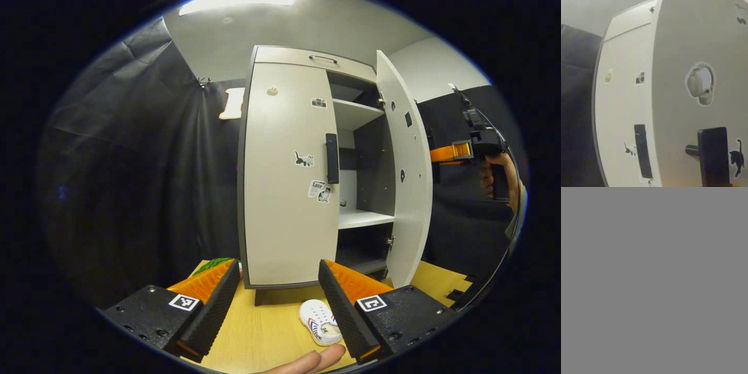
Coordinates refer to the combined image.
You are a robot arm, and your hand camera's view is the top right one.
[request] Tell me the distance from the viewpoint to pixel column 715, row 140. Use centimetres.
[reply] 10.5 centimetres
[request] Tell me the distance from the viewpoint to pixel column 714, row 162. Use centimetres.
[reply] 10.0 centimetres
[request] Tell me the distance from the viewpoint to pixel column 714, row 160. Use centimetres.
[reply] 10.1 centimetres
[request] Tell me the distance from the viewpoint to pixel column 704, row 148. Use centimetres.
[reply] 10.3 centimetres
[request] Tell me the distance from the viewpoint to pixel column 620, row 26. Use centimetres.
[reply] 23.0 centimetres
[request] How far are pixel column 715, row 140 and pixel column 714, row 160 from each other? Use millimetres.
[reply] 17 millimetres
